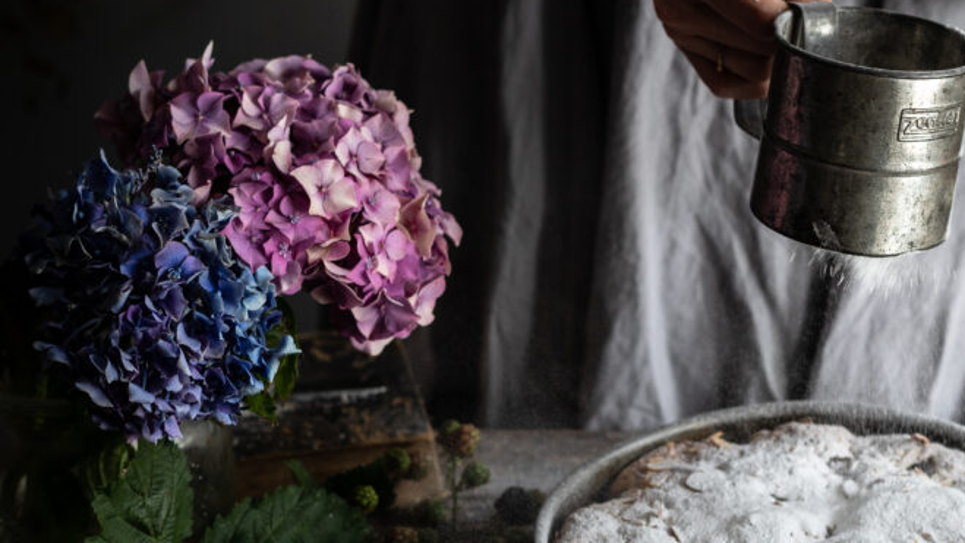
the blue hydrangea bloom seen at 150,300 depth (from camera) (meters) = 0.92
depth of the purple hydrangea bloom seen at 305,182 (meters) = 0.97
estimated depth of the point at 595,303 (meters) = 1.40
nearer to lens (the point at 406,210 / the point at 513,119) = point at 406,210
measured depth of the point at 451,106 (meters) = 1.44
